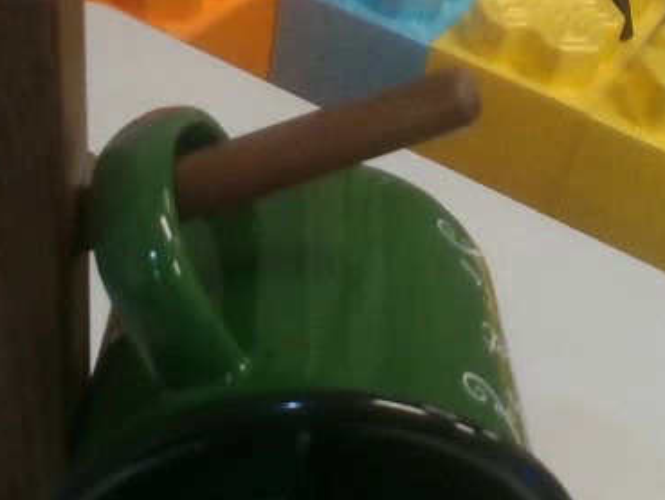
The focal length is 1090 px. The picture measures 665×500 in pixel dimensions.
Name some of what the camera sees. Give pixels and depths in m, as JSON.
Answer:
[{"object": "green mug", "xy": [361, 296], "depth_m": 0.173}]

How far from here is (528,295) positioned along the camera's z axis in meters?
0.569

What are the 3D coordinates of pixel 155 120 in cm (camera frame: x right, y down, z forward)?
(-2.7, -2.0, 17.0)

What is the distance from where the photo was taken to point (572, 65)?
89.4cm

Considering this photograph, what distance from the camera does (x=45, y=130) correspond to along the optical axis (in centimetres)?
14.2

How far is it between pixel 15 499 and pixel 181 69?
507mm

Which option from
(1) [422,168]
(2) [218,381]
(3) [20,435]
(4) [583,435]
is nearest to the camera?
(2) [218,381]

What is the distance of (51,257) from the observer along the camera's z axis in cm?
15.7

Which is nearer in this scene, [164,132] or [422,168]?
[164,132]

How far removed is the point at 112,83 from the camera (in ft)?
2.136

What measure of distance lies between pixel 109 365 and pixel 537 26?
77.5 cm

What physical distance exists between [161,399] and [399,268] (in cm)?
4.7

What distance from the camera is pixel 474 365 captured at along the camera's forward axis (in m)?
0.171

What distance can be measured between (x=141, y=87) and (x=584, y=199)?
0.431m

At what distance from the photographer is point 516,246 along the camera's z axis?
23.46 inches

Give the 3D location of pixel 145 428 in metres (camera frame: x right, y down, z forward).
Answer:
(-0.026, 0.025, 0.152)

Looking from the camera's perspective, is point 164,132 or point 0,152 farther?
point 164,132

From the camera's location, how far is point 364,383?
15.5 cm
